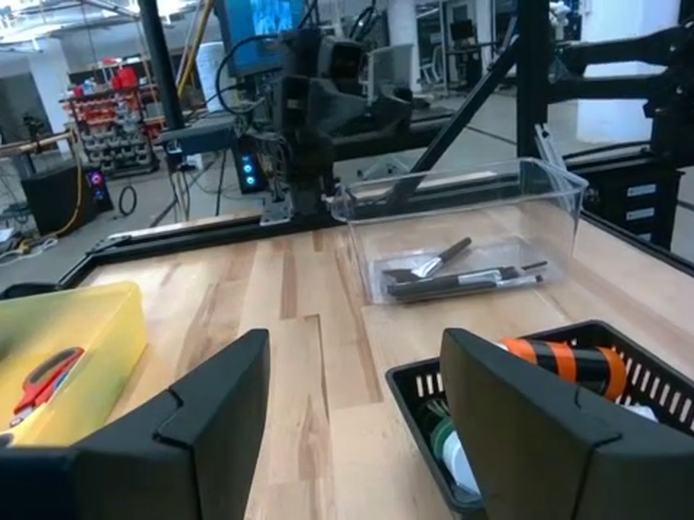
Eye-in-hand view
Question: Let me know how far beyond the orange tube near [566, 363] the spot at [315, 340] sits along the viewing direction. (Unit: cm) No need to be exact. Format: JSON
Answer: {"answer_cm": 17}

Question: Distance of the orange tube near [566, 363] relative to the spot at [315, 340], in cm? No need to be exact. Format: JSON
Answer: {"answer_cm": 24}

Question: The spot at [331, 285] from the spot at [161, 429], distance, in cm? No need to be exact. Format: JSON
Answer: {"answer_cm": 51}

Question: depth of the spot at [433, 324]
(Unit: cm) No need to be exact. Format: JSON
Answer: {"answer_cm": 46}

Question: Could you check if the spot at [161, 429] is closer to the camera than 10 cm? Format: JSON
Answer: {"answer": true}

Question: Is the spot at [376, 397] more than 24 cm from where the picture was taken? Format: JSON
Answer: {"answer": true}

